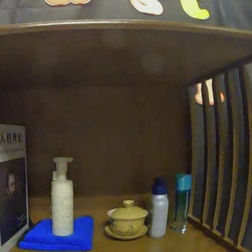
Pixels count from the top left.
(1) Could you estimate how far the white cylindrical bottle @ column 158, row 209 is from the camera?
[a] 3.31m
[b] 0.96m
[c] 1.78m
[d] 0.52m
Solution: d
(2) Could you estimate how far the spot at column 231, row 158 is from the camera?
[a] 0.47m
[b] 0.33m
Solution: a
(3) Could you estimate how far the squat lidded ceramic cup @ column 127, row 219 is from the camera?
[a] 0.49m
[b] 0.30m
[c] 0.80m
Solution: a
(4) Could you estimate how far the spot at column 199, row 150 is from the camera?
[a] 1.05m
[b] 1.78m
[c] 0.62m
Solution: c
(5) Could you estimate how far the spot at column 200, row 171 is from the camera?
[a] 0.36m
[b] 0.61m
[c] 1.02m
Solution: b
(6) Could you estimate how far the spot at column 217, row 139 is from the camera?
[a] 0.32m
[b] 0.12m
[c] 0.19m
[d] 0.52m
Solution: d
